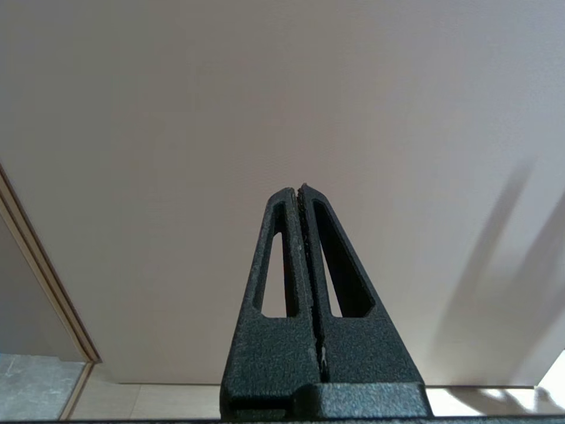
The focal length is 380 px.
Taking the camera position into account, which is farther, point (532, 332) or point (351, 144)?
point (532, 332)

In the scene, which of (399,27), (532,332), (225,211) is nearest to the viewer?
(399,27)

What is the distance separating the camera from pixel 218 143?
1.695 ft

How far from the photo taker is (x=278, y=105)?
0.486m

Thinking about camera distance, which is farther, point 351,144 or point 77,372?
point 77,372

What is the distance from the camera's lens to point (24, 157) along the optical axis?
0.532m

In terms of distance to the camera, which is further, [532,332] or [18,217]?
[532,332]

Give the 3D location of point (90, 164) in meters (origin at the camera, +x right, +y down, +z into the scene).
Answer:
(-0.275, -0.068, 0.536)

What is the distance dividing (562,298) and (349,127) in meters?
0.512

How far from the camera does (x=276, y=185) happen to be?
21.85 inches

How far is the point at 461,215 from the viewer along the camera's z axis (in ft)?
1.925

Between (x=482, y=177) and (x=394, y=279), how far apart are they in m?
0.218

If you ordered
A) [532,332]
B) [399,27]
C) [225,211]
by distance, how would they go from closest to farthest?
[399,27], [225,211], [532,332]

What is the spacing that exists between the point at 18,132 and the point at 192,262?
0.317m

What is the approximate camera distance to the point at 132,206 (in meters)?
0.577

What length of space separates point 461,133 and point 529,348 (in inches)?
20.65

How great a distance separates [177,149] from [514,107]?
434 millimetres

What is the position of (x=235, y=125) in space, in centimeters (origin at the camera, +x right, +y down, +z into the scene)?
(-6.2, -11.3, 50.2)

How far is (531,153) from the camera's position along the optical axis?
52.8 cm

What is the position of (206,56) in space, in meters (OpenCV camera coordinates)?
(-0.089, -0.183, 0.452)

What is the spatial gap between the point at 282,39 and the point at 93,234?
0.421m

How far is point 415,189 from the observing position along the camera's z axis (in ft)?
1.832

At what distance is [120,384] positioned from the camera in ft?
2.833
